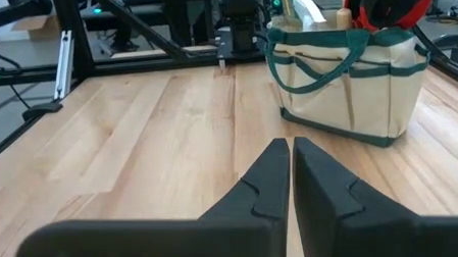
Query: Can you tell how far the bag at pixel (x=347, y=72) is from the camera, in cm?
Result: 37.9 cm
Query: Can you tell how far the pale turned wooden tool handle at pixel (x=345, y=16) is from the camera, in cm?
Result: 36.7 cm
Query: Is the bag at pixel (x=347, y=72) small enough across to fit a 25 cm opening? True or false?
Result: true
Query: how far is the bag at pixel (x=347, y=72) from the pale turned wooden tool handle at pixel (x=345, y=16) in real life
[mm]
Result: 63 mm
